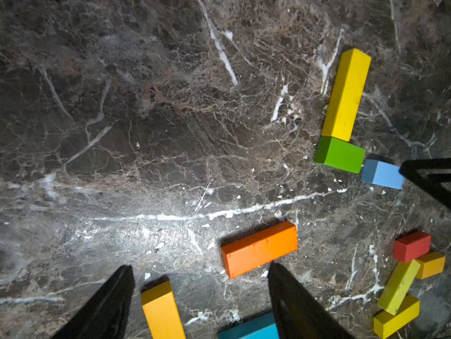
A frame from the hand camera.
Which ways, and how much each, should the gripper shift so its fingertips land on the long yellow block seen at (402, 277) in cm? Answer: Travel 32.4 centimeters to the right, 19.6 centimeters down and 13.0 centimeters forward.
I want to know the distance between the gripper fingertips and the orange block seen at (262, 247). [cm] Answer: The fingertips are 13.4 centimeters from the orange block seen at (262, 247).
How far off is the green block seen at (342, 156) from the hand's fingertips in cm? Answer: Estimated at 21.6 centimeters.
